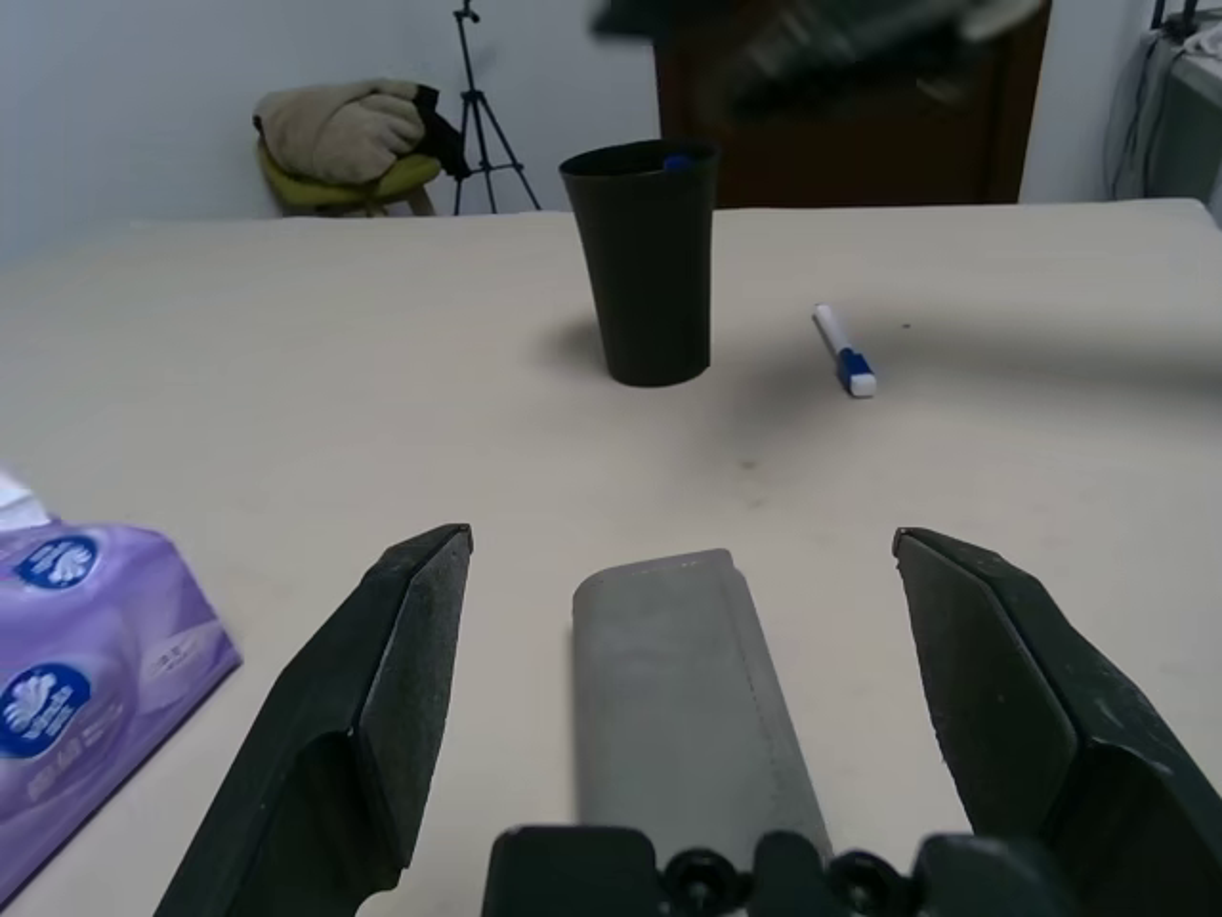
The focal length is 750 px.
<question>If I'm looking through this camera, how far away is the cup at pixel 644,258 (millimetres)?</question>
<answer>About 370mm</answer>
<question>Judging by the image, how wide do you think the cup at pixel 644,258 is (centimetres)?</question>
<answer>About 6.4cm</answer>
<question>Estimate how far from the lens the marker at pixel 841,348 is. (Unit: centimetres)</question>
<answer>About 41.0cm</answer>
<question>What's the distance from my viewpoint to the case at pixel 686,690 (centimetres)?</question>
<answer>About 20.4cm</answer>
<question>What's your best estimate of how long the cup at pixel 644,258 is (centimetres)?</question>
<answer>About 13.3cm</answer>
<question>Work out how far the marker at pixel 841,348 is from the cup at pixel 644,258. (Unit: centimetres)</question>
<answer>About 12.3cm</answer>
